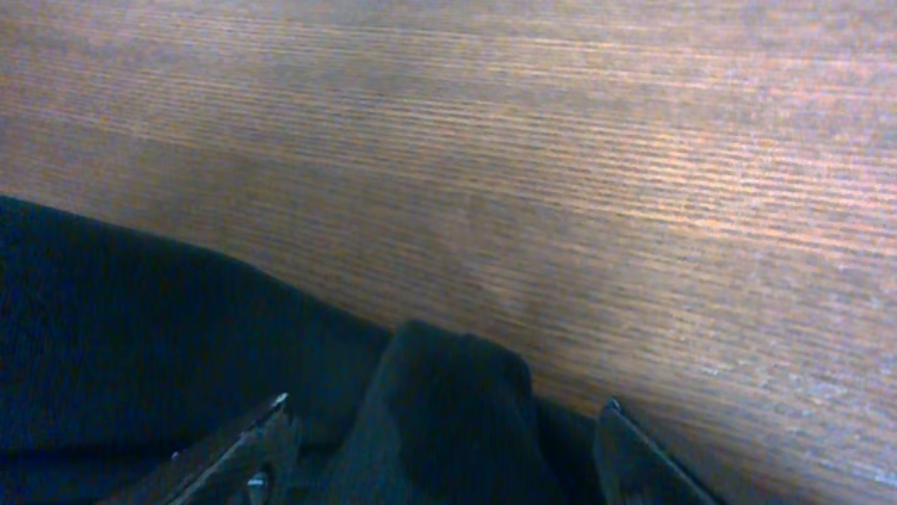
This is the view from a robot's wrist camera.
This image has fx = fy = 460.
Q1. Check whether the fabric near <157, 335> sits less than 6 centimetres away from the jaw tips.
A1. No.

